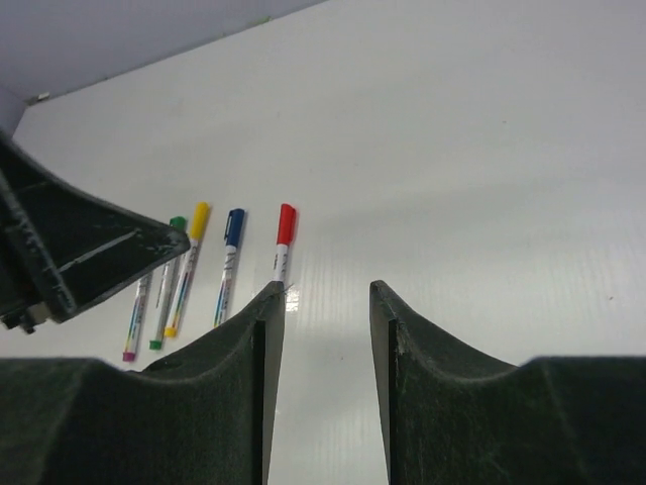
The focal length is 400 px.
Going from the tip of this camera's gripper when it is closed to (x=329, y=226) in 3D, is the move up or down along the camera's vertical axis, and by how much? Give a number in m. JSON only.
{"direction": "up", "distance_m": 0.035}

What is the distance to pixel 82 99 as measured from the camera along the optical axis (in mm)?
638

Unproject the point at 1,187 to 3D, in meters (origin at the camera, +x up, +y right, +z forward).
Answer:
(0.026, -0.141, 0.168)

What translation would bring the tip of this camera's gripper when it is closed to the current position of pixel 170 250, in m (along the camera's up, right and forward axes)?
(0.014, -0.095, 0.088)

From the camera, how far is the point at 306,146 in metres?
0.41

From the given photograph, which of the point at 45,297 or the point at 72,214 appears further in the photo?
the point at 72,214

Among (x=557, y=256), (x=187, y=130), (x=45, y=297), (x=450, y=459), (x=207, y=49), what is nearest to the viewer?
(x=450, y=459)

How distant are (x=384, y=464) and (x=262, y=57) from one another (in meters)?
0.47

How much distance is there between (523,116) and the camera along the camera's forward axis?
1.076ft

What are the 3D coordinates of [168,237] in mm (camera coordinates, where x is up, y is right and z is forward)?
(6, -97, 237)

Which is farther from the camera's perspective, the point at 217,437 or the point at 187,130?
the point at 187,130

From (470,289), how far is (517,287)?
31 mm

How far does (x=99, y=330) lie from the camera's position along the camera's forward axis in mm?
412

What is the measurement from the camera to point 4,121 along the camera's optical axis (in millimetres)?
692

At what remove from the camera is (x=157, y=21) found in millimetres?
575

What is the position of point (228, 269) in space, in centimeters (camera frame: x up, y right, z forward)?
(-2.0, -9.5, 37.4)

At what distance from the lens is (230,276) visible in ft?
1.23

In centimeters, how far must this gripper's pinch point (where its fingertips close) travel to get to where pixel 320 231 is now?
21.0

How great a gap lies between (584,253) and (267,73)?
0.39 meters

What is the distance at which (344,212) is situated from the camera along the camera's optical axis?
0.36m

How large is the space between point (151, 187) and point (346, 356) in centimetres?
32.4

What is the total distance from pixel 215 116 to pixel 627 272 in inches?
17.44

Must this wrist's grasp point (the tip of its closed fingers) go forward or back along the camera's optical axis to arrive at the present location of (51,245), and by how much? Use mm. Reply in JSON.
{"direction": "forward", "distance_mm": 37}

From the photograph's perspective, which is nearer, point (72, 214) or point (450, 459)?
point (450, 459)

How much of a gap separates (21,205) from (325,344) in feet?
0.70

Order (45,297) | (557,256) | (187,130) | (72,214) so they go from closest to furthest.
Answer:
1. (45,297)
2. (72,214)
3. (557,256)
4. (187,130)

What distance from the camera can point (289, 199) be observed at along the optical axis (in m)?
0.39
